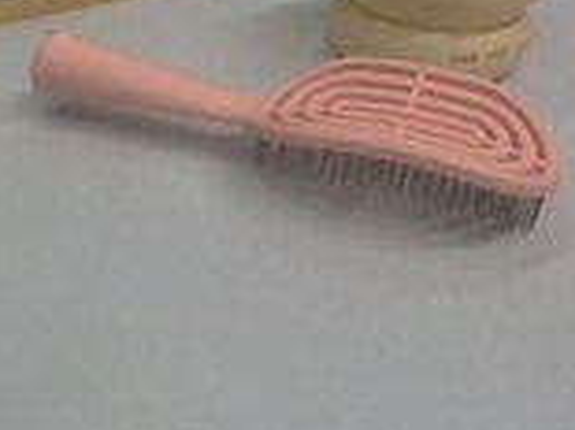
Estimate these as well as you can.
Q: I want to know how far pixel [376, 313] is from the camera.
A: 11.0 inches or so.
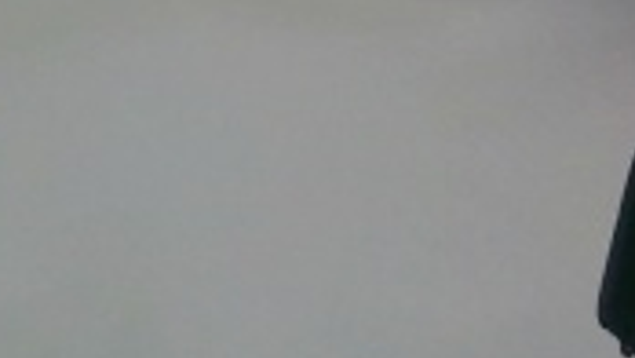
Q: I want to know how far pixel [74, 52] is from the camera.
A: 11.4 inches or so.
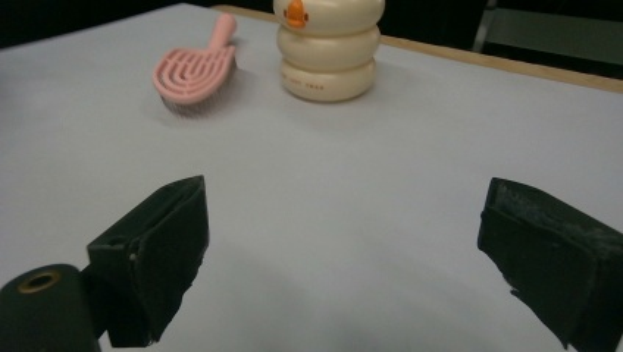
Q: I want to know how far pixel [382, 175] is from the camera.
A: 9.4 inches or so.
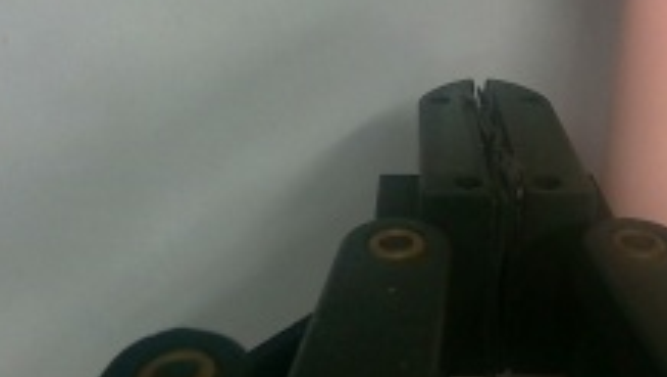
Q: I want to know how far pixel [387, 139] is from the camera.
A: 4.6 inches or so.
